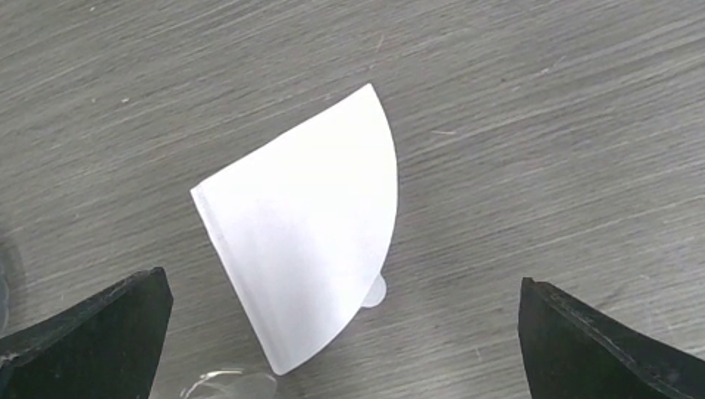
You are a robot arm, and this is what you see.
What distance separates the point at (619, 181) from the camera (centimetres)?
31.4 cm.
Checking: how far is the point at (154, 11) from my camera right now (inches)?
15.1 in.
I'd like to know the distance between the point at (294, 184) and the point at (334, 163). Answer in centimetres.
2.5 cm.
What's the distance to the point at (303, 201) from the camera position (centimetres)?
34.9 cm.
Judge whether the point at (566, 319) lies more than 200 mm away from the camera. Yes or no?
No.
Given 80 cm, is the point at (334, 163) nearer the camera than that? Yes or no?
Yes.
